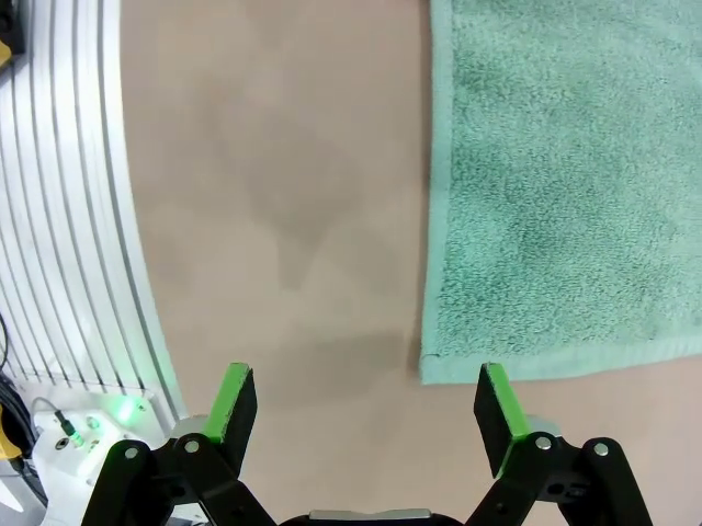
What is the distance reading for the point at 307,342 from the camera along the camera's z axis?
0.184m

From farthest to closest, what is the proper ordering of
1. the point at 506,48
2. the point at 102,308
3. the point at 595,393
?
the point at 102,308, the point at 595,393, the point at 506,48

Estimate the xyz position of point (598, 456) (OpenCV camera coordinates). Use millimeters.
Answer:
(62, 47, 80)

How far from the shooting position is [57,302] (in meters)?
0.339

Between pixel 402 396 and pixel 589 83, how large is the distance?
0.173 meters

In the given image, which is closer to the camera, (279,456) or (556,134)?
(556,134)

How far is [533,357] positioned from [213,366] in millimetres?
163

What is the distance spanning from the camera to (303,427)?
206 mm

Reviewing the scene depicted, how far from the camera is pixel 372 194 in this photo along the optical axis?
15.7 cm

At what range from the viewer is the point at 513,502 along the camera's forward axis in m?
0.072

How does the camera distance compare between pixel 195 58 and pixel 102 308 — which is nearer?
pixel 195 58

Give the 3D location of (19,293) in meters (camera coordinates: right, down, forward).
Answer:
(-0.380, 0.024, 0.338)

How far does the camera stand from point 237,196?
158 millimetres

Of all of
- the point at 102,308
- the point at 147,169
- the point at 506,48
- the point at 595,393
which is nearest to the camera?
the point at 506,48

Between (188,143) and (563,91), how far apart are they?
15.7 centimetres

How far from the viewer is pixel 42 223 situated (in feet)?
1.002

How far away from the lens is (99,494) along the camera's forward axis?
0.224 feet

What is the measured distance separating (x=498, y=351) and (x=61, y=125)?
38.3cm

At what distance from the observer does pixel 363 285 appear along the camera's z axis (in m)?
0.172

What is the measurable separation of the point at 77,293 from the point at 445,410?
1.173 feet

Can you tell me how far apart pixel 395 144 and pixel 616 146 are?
0.333 feet

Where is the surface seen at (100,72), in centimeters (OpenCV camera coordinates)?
(-21.2, -16.7, 25.5)

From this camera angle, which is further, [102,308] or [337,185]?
[102,308]
